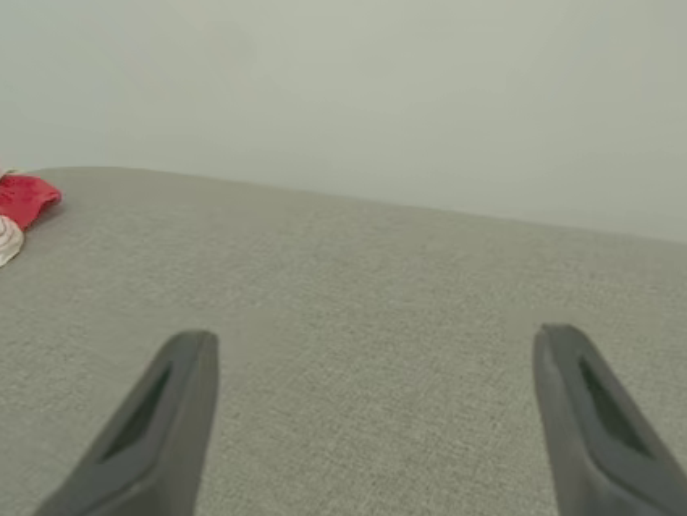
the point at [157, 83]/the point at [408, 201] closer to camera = The point at [408, 201]
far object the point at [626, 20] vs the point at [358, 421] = The point at [626, 20]
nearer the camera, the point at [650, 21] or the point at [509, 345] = The point at [509, 345]
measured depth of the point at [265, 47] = 69.3 cm
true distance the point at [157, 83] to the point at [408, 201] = 27.8 cm
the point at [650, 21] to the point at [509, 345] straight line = 31.8 cm
